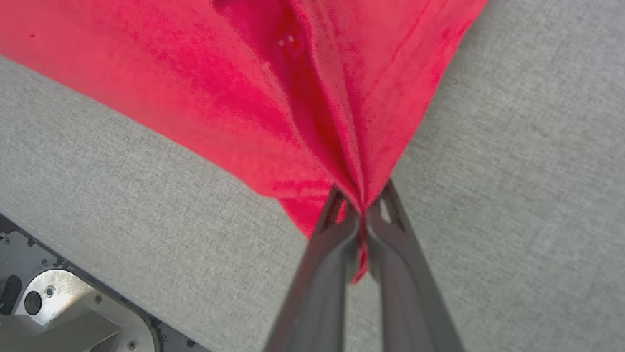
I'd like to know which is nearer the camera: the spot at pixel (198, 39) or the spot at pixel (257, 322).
the spot at pixel (198, 39)
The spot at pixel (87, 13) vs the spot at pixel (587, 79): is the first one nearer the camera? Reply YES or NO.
NO
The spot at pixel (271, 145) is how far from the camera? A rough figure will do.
about 15 cm
